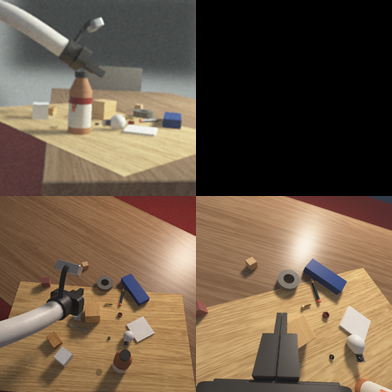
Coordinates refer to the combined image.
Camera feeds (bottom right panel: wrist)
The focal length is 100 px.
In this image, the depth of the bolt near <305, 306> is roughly 28 cm.
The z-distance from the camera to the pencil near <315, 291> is 30 cm.
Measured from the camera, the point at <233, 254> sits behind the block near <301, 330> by 10 cm.
